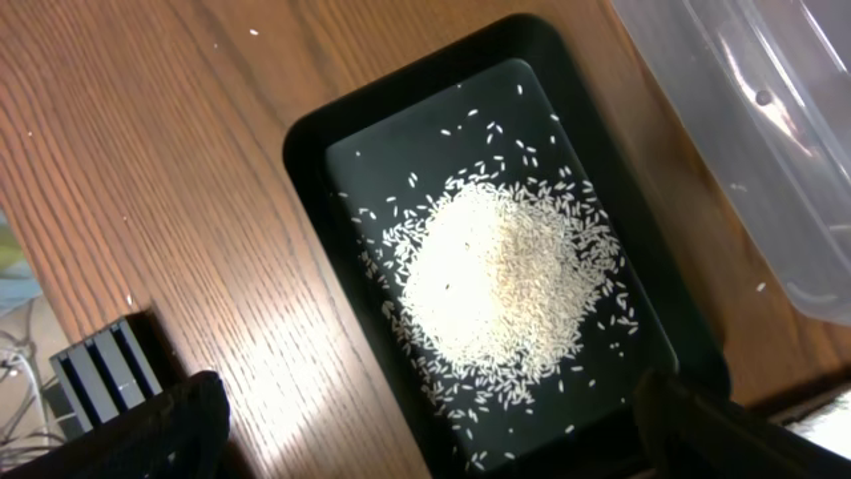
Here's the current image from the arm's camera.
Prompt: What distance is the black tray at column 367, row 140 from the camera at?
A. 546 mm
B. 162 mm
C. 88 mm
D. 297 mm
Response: D

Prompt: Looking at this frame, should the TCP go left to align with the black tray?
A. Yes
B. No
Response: A

